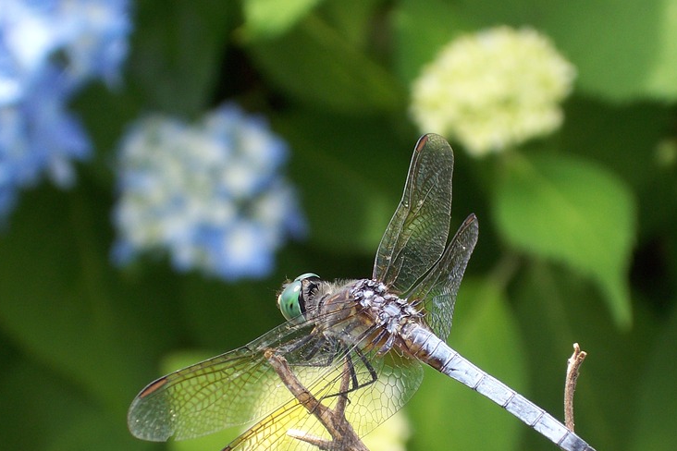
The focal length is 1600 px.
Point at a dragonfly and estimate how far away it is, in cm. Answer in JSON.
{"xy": [341, 354], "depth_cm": 15.8}
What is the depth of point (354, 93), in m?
0.225
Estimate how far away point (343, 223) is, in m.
0.229
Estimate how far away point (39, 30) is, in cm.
19.9
